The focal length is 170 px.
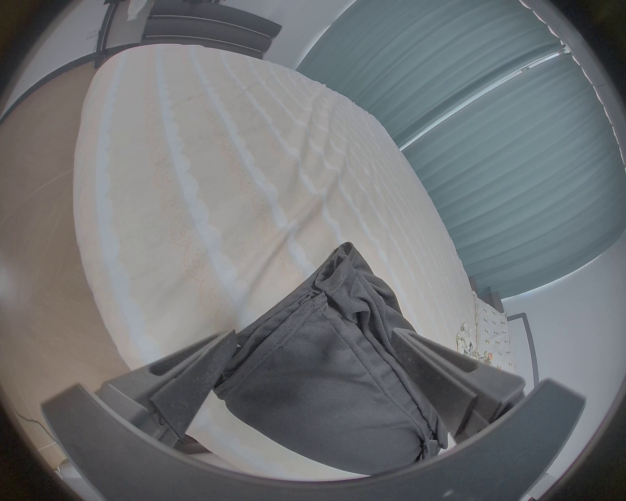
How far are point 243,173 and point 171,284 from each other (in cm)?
13.2

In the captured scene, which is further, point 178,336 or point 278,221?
point 278,221

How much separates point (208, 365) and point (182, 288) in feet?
0.212

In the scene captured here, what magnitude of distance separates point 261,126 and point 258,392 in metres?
0.316

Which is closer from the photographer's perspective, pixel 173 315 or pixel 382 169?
pixel 173 315

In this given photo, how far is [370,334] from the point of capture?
7.31 inches

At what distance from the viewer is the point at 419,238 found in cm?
46.6

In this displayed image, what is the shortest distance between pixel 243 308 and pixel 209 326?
29 mm

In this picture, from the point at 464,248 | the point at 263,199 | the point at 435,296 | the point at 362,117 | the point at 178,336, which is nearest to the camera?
the point at 178,336

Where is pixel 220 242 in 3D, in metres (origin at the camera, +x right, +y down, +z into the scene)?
(-0.076, -0.007, 0.130)

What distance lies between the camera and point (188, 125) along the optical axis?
0.141 meters

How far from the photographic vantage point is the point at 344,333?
0.152m

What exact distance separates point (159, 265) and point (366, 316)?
19.9 cm

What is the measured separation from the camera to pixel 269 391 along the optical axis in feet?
0.321

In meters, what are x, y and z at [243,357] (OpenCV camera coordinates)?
(-0.048, 0.074, 0.101)

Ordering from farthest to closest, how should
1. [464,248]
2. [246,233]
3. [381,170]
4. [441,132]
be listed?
[464,248], [441,132], [381,170], [246,233]

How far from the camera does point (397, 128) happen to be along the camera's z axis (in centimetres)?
117.1

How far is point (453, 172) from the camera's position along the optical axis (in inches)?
41.91

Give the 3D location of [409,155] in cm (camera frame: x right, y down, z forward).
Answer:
(83.9, -83.1, 122.3)

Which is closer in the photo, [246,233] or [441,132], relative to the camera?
[246,233]

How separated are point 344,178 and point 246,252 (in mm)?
238

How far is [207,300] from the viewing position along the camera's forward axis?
11.0 centimetres

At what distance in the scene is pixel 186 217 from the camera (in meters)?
0.118
